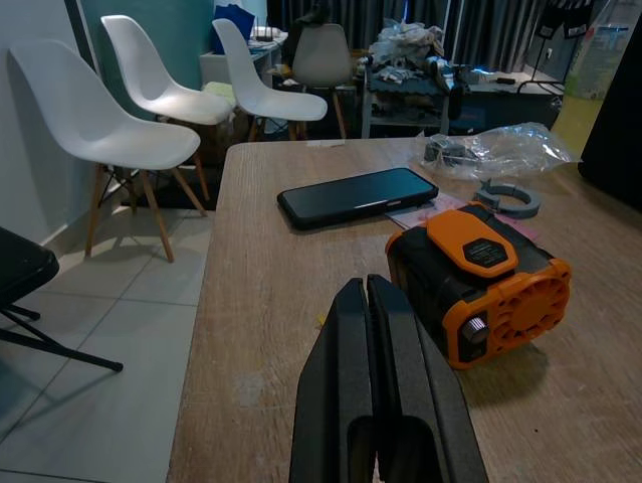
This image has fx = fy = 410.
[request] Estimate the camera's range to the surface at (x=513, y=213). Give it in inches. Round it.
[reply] 16 in
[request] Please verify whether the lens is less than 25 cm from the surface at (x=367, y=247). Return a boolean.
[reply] false
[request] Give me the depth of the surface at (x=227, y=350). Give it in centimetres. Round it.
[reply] 26 cm
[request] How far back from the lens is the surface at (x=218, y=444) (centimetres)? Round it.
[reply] 21 cm
